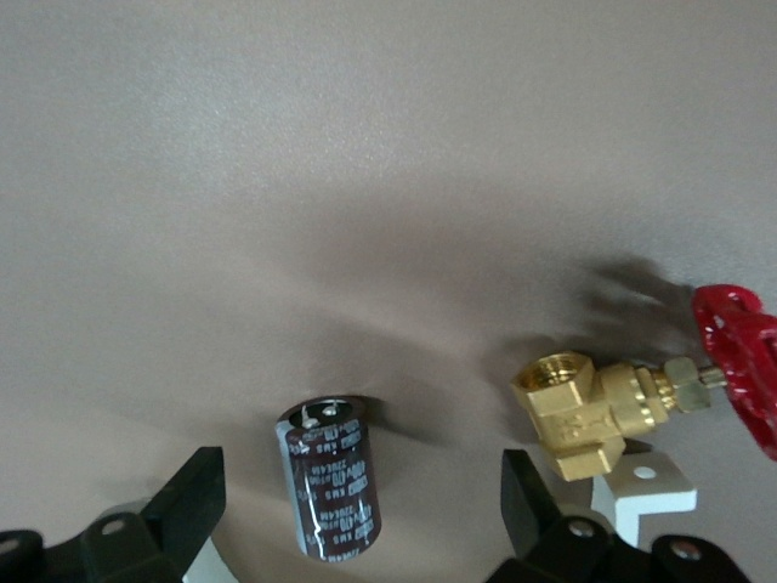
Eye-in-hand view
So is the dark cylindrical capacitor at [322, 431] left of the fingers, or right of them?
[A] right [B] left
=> B
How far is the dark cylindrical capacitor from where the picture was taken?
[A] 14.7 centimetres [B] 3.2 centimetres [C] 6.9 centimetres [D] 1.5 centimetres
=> A
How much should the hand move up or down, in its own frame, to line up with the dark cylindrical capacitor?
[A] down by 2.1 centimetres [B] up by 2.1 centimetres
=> B
